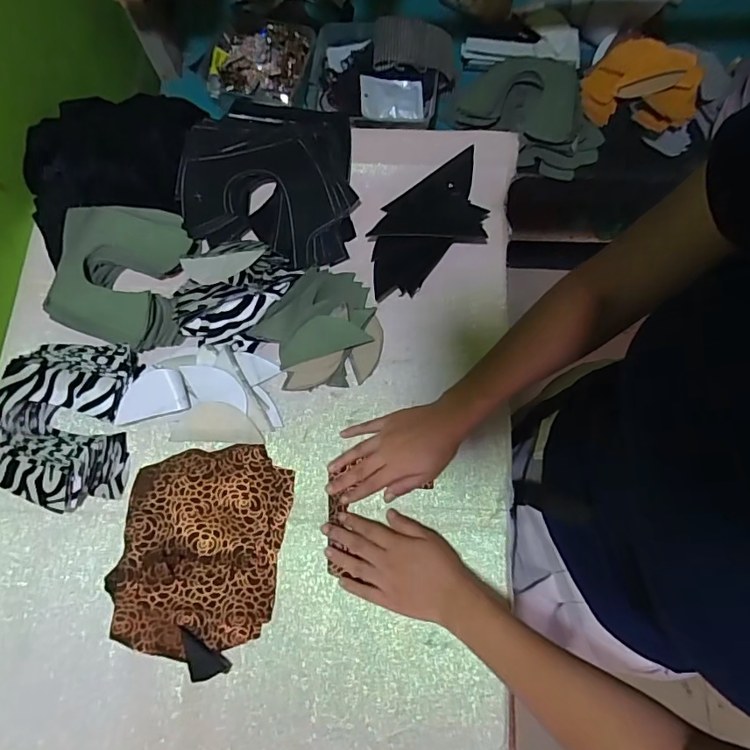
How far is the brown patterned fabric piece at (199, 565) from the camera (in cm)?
52.2
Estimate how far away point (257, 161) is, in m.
0.62
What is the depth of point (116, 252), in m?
0.57
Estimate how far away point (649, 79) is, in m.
0.77
